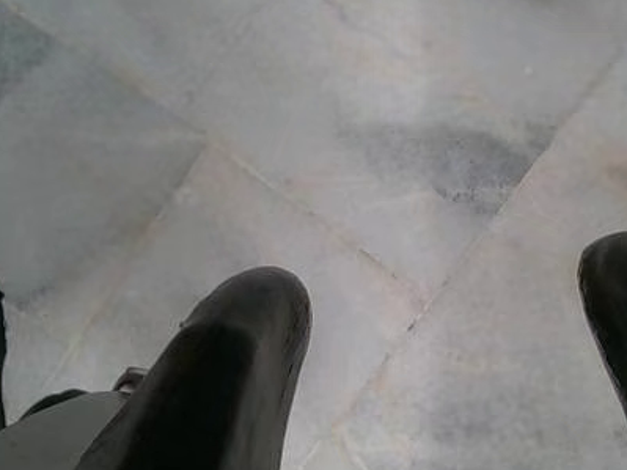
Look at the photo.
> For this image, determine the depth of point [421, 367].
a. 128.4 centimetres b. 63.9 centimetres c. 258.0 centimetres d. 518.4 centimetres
b
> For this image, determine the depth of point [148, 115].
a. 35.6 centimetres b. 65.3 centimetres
b
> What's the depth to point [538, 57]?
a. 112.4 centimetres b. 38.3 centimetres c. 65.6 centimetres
c
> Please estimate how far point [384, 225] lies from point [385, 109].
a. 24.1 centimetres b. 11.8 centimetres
b
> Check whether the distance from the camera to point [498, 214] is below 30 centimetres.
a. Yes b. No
b
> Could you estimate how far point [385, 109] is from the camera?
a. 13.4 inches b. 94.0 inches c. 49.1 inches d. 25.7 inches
d
